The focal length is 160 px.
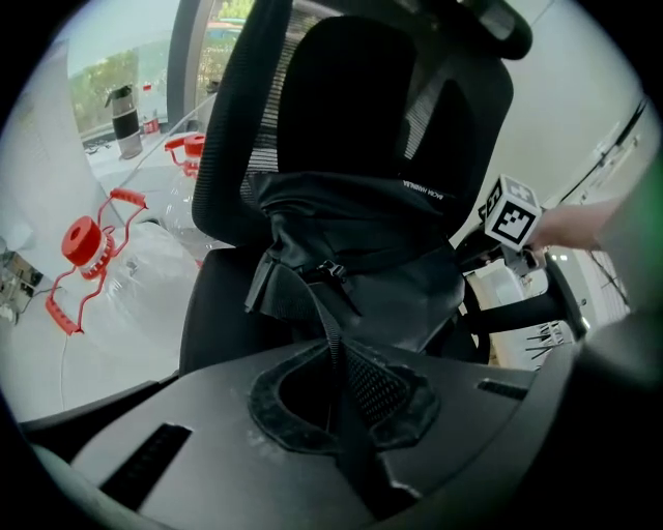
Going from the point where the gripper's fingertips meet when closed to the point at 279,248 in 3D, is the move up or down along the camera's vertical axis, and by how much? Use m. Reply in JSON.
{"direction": "up", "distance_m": 0.067}

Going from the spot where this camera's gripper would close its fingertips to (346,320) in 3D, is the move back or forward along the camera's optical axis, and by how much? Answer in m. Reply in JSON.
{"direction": "forward", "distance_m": 0.034}

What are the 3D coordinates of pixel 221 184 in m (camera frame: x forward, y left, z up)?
(0.134, 0.117, 0.083)

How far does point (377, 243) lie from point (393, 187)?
0.252 ft

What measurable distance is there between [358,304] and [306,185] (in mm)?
135

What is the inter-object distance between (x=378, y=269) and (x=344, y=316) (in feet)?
0.219

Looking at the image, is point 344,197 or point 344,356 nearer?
point 344,356

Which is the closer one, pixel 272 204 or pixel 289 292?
pixel 289 292

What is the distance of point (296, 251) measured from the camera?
0.145 meters

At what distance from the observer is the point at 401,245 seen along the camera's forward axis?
0.634ft

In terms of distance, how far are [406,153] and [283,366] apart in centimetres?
25.9

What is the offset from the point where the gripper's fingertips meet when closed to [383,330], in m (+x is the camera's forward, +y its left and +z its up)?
(0.041, -0.045, -0.017)

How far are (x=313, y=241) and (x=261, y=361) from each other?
0.372ft

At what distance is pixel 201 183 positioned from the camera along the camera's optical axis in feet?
0.403

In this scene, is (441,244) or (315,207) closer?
(315,207)

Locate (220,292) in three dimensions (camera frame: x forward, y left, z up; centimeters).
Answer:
(15.6, 13.0, -3.3)

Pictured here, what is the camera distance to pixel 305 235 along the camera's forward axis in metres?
0.155

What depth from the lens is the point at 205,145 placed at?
0.320ft

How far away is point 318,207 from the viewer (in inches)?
6.45

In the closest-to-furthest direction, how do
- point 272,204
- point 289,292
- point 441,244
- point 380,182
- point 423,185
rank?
point 289,292
point 272,204
point 380,182
point 423,185
point 441,244

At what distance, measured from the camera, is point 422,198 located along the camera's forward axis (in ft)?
0.688

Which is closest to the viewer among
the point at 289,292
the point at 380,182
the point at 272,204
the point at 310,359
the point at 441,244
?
the point at 310,359

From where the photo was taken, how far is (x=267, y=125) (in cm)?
11.1

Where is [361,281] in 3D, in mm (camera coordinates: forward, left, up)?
(160, -29, -18)

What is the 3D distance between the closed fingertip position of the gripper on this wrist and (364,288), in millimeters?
61

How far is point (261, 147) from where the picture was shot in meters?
0.125

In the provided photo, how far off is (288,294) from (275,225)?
2.88 inches
